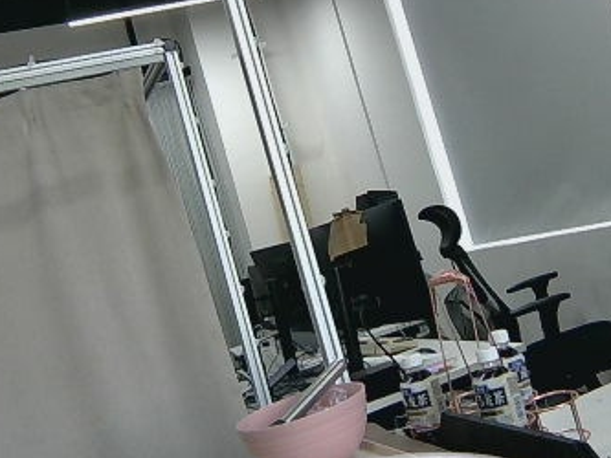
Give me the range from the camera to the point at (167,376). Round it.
2.0 metres
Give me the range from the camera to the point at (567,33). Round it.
3.5 metres
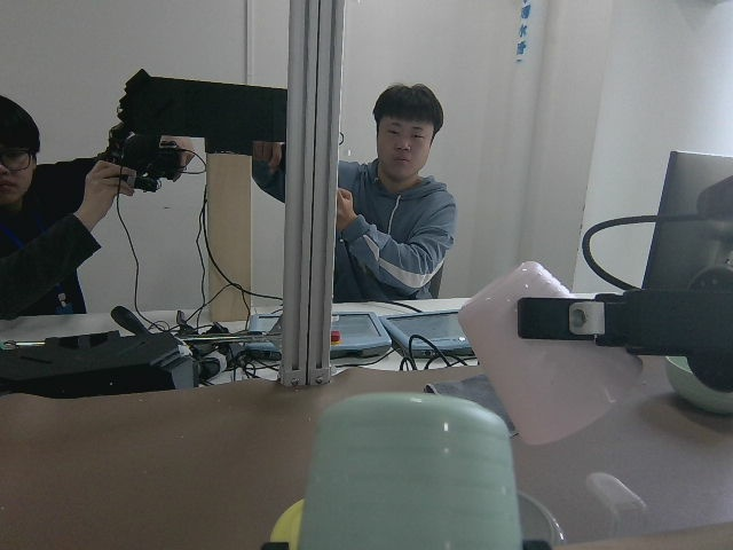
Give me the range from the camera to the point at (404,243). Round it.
1.6 metres
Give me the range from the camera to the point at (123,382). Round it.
0.7 metres
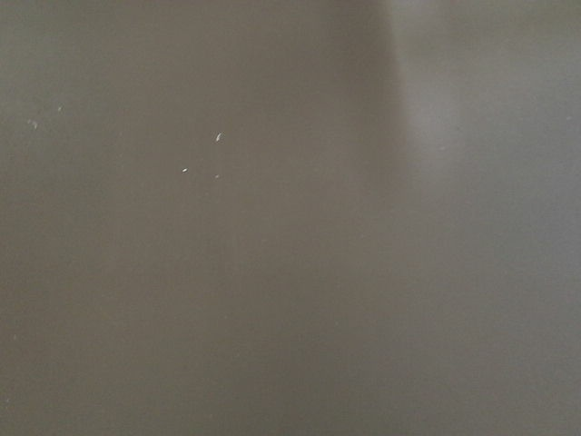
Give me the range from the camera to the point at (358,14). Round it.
0.4 metres
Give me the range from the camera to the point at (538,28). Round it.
0.4 metres
